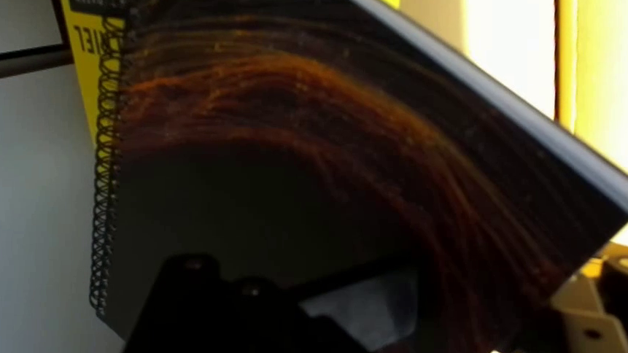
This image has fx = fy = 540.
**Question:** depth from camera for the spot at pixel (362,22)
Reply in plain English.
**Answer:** The distance between the camera and the spot at pixel (362,22) comes out to 11.5 centimetres.

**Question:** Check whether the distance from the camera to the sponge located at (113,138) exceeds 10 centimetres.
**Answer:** I can't find the sponge in this picture.

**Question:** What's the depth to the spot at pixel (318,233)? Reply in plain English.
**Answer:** From the lens, the spot at pixel (318,233) is about 14.8 centimetres away.

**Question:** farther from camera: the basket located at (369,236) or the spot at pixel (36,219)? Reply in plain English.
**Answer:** I don't see the basket anywhere in the frame.

